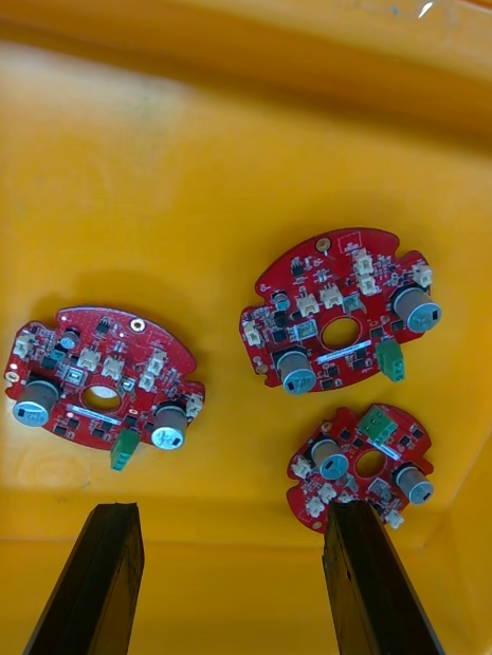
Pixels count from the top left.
Camera distance of point [184, 627] (millimeters)?
=> Approximately 239 mm.
What distance separates point [34, 322] from the camera (millimeters)?
=> I'd say 175 mm.
Depth estimate for point [233, 237], please. Answer in millimeters.
=> 183 mm, roughly.
